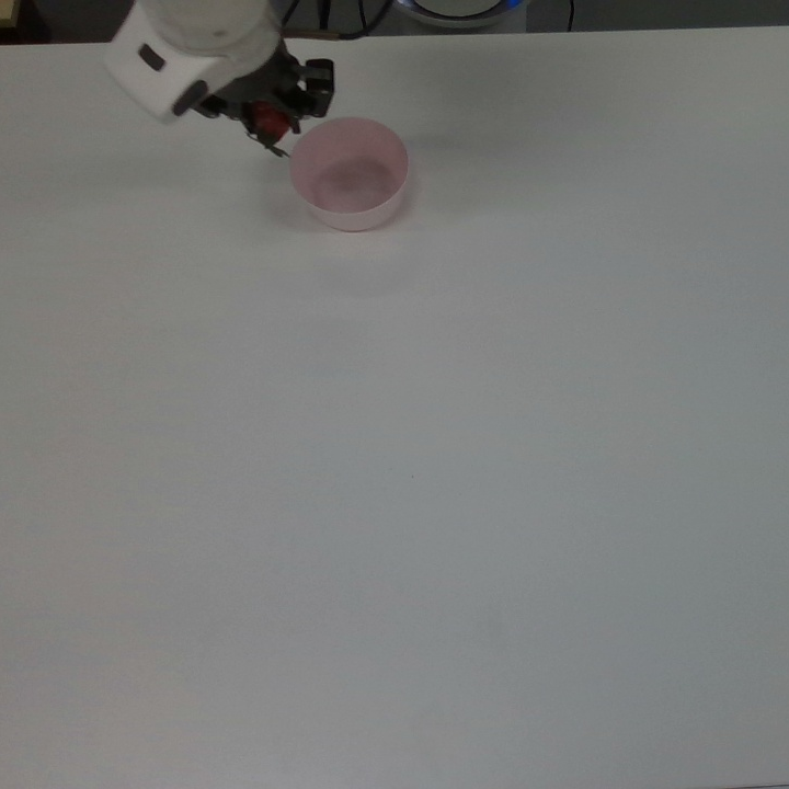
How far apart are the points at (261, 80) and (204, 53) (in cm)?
7.4
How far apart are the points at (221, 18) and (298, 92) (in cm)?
20.8
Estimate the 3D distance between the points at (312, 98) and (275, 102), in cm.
3.1
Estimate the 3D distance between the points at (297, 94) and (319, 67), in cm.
5.5
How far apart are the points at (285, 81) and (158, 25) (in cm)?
14.3
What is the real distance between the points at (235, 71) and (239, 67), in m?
0.006
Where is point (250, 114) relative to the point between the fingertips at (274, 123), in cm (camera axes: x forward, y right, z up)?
-1.4, -1.8, 0.4
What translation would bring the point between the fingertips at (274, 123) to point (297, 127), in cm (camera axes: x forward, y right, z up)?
-1.5, 2.5, -0.8
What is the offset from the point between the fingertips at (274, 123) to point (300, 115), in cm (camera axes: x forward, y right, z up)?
-4.2, 3.5, -0.5
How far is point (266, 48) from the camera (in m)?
0.709
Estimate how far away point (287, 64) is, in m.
0.775
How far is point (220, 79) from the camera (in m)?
0.705
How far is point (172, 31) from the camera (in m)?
0.659
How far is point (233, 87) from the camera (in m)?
0.747
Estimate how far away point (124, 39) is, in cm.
68.5
